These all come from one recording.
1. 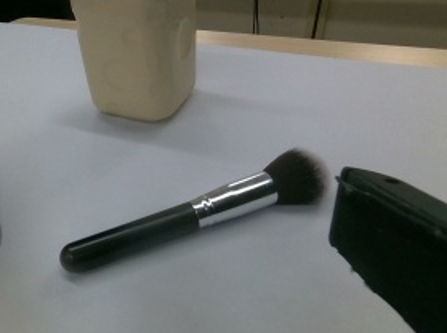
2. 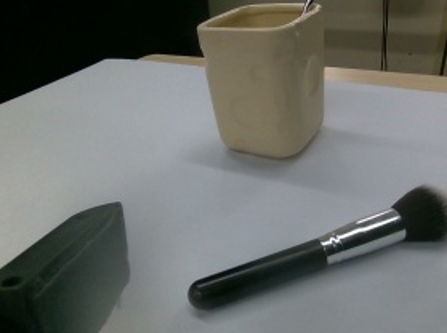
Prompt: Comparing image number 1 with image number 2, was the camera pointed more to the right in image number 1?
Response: yes

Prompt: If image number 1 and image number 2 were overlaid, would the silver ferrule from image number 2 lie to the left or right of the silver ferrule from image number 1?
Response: right

